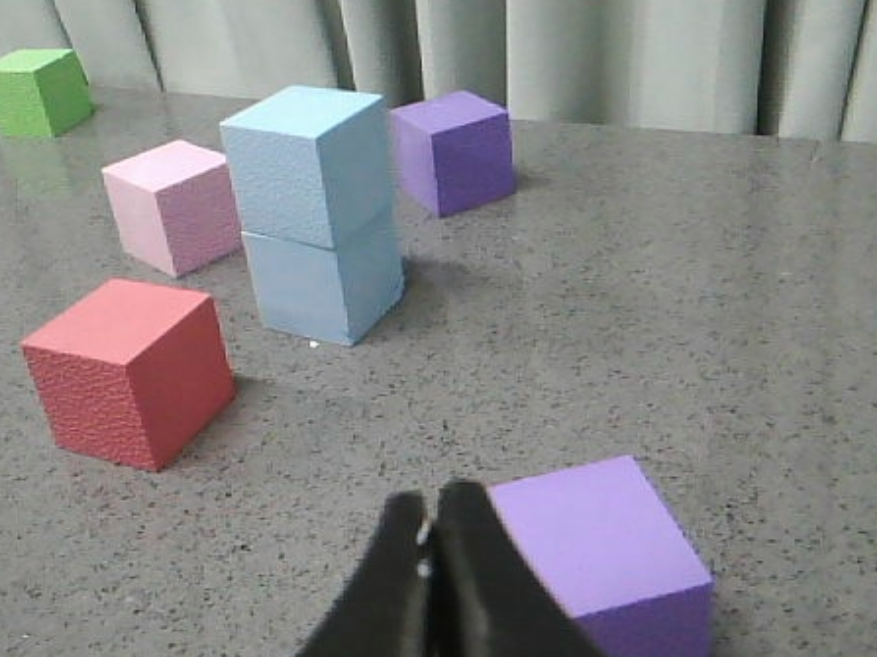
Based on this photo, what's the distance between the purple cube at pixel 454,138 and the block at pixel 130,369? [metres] Roughly 0.285 metres in a straight line.
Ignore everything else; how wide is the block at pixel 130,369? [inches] About 3.3 inches across.
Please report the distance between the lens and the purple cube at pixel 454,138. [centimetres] Estimated at 62.1 centimetres.
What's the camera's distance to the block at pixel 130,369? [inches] Estimated at 16.3 inches.
